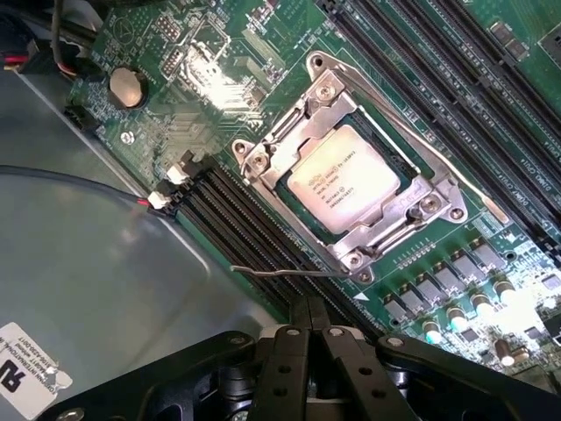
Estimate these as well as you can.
Question: Out of point (457, 233) and point (138, 361), which one is the farther away?
Answer: Point (457, 233).

Question: Quick one: depth of point (266, 122) in cm?
Answer: Approx. 17.3 centimetres.

Question: How far is point (262, 139) located from point (263, 30) in cm?
Answer: Approx. 5.0 centimetres.

Question: Point (450, 97) vs point (262, 139), which is nearer the lens?
Answer: Point (450, 97).

Question: Depth estimate for point (428, 110), please. I need it in cm.
Answer: Approx. 14.7 centimetres.

Question: Measure the straight-line distance from point (138, 361) to point (457, 233). I need it in cm.
Answer: Approx. 15.5 centimetres.

Question: How far from the camera would you say point (263, 30) is in cm?
Answer: Approx. 15.9 centimetres.

